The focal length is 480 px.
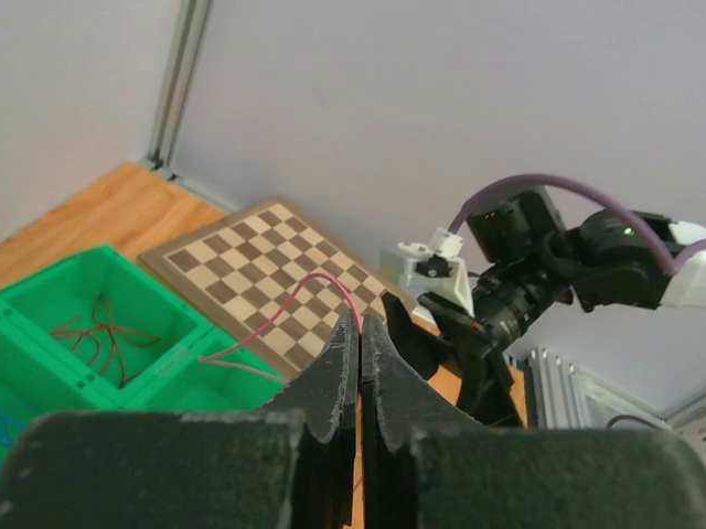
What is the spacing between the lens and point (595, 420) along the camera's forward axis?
0.774 m

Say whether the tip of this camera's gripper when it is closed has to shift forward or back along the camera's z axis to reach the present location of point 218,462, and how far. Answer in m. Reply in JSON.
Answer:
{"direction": "back", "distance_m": 0.117}

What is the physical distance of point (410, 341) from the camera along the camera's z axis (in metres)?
0.452

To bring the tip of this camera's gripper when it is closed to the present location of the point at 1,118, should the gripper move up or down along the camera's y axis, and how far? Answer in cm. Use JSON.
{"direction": "up", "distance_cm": 15.3}

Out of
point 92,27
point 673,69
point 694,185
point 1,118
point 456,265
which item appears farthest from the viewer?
point 694,185

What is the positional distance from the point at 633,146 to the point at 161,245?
62.5 cm

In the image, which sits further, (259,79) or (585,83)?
(259,79)

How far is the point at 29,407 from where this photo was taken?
0.417 meters

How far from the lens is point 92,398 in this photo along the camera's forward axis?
37.6cm

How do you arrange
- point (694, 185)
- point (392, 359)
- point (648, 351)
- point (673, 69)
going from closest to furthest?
1. point (392, 359)
2. point (673, 69)
3. point (694, 185)
4. point (648, 351)

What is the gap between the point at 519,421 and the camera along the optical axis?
375mm

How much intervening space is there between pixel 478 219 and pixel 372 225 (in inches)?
15.43

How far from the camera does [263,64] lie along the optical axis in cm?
67.9

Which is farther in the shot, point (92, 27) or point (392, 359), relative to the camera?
point (92, 27)

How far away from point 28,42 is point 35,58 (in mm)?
21

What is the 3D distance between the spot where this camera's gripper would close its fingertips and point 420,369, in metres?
0.332

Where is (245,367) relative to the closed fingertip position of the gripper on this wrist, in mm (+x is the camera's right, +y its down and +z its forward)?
(-108, 83, 323)

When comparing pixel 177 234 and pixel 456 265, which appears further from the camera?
pixel 177 234

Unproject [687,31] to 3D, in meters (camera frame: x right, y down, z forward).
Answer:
(0.390, -0.272, 0.541)

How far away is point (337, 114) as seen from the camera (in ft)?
2.283

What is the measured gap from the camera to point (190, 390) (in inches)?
19.69

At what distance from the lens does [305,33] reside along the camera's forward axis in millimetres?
643

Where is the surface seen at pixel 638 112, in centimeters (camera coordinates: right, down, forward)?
(36.8, -19.6, 60.3)

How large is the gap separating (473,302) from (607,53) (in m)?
0.395

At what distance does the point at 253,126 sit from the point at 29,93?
12.72 inches

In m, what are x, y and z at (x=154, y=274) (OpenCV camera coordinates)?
(-0.229, 0.012, 0.557)

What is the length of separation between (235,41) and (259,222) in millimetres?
253
